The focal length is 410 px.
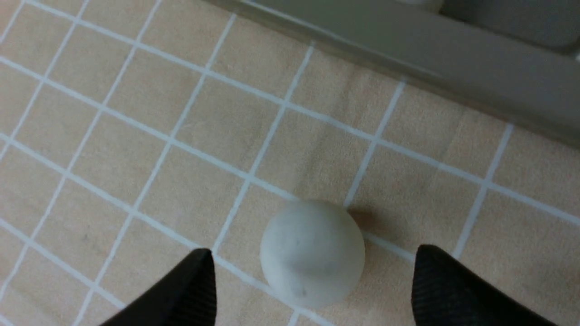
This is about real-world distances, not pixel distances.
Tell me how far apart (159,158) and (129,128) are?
26mm

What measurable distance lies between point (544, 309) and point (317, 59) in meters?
0.141

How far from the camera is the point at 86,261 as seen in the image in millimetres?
205

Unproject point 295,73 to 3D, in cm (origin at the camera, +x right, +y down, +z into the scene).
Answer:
(-0.2, -4.7, 20.0)

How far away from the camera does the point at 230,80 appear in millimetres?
208

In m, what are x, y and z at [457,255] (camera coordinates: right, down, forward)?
(0.063, 0.034, 0.165)

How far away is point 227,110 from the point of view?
0.205 m

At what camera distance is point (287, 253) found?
0.471 ft

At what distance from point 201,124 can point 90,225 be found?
76 millimetres

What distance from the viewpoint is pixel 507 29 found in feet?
0.581

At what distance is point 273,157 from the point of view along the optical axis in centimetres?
19.3

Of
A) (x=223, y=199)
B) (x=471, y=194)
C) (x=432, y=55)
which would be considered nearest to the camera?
(x=432, y=55)

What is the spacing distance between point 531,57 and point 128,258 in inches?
7.29

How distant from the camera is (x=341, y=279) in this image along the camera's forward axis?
0.469 feet

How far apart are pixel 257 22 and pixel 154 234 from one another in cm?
11.7

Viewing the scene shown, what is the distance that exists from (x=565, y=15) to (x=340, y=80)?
0.098m

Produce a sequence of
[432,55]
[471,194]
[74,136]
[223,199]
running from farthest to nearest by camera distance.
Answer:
[74,136]
[223,199]
[471,194]
[432,55]

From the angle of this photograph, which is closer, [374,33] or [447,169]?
[374,33]

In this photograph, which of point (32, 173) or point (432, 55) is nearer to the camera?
point (432, 55)

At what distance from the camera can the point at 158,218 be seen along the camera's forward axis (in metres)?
0.200

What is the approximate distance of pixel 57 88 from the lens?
0.234 metres

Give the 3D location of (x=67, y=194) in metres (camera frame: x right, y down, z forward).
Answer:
(-0.121, 0.013, 0.216)

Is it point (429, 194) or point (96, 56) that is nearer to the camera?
point (429, 194)
